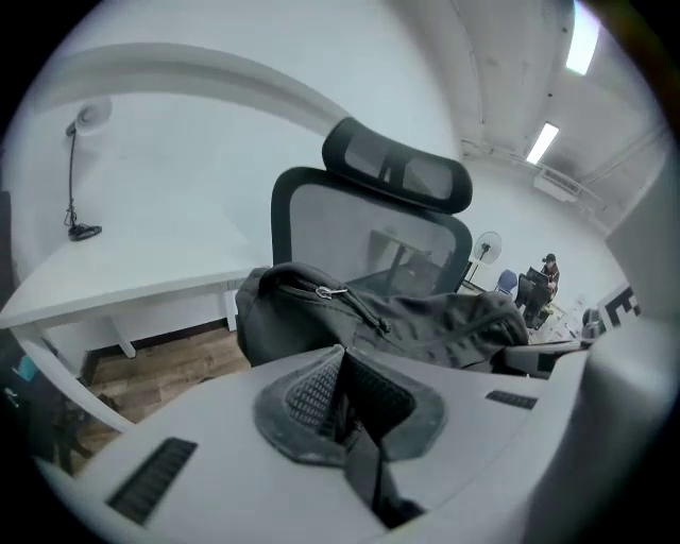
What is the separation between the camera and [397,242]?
388 millimetres

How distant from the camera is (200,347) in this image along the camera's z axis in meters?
0.791

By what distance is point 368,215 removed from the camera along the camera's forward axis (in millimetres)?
363

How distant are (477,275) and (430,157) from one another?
151.96 inches

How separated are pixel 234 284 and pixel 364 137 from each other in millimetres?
456

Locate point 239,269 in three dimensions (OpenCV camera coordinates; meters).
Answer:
(-0.235, -0.003, 0.341)

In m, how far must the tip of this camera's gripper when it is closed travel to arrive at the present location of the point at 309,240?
0.289

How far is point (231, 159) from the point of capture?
1.889ft

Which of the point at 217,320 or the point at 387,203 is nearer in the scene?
the point at 387,203

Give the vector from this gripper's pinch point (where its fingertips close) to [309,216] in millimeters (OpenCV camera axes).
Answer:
(-75, -174, 233)

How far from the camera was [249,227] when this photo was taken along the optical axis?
79.8 centimetres

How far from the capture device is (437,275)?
41.3 centimetres

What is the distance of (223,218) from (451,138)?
3151mm

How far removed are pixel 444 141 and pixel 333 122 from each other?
6.577 feet

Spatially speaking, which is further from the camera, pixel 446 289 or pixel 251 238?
pixel 251 238

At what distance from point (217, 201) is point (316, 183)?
2.075ft

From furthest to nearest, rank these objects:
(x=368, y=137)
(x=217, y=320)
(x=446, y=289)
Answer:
(x=217, y=320) > (x=446, y=289) > (x=368, y=137)

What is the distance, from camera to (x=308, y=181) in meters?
0.314

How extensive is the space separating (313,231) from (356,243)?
105 mm

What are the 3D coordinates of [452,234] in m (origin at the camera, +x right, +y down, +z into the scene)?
(0.306, -0.099, 0.381)

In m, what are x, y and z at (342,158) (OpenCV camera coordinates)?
(0.005, -0.230, 0.291)

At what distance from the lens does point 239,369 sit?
2.563 ft

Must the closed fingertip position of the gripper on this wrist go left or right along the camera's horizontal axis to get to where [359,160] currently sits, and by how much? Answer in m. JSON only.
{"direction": "right", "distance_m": 0.034}

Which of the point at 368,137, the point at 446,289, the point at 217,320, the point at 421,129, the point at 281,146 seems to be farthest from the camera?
the point at 421,129

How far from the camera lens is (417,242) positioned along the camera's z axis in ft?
1.277

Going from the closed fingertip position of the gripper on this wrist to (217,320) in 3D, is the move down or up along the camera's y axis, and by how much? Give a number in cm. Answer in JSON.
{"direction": "down", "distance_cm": 28.6}
